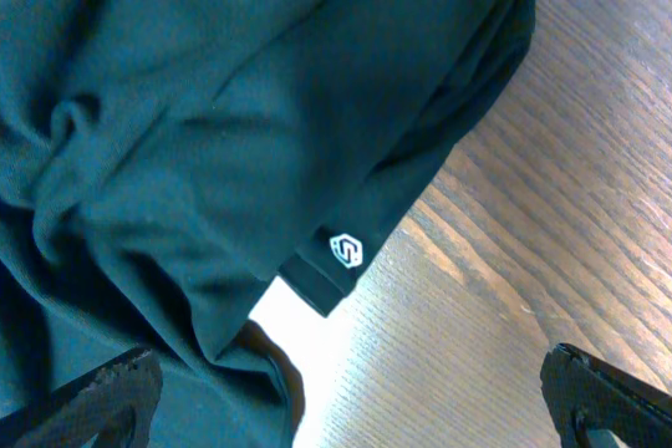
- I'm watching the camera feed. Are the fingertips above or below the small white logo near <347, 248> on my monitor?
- below
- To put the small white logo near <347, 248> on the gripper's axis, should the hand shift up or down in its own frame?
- down
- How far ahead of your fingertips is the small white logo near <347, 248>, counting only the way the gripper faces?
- approximately 10.8cm
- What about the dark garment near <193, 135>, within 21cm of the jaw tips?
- yes
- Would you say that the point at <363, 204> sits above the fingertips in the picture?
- yes
